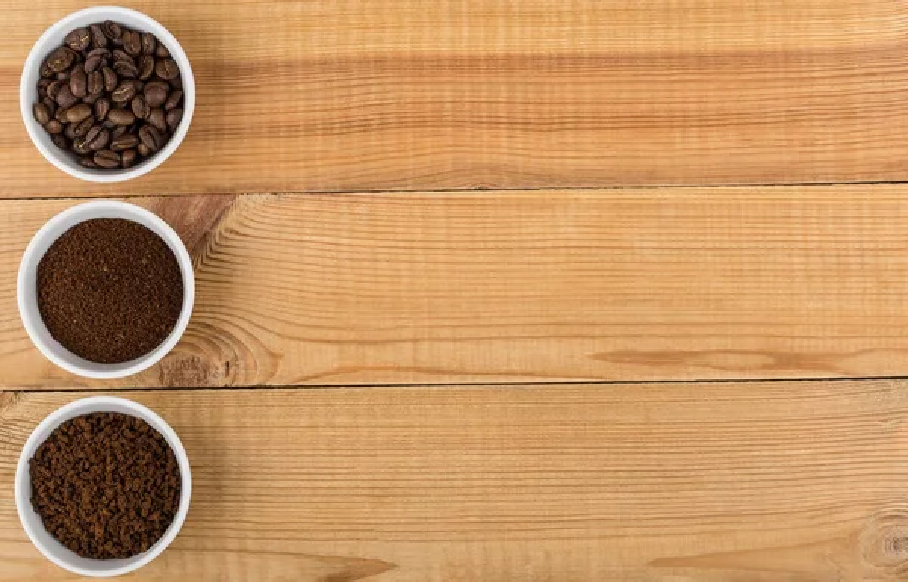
To grasp the pile of coffee beans at (109,95), the gripper must open about 59 mm.
To grasp the bowl with ground coffee at (103,486), the gripper must open about 72 mm.
To grasp the white ceramic bowl at (35,519), the gripper must open about 71 mm.
The pile of coffee beans at (109,95) lies at roughly 590 mm from the camera.
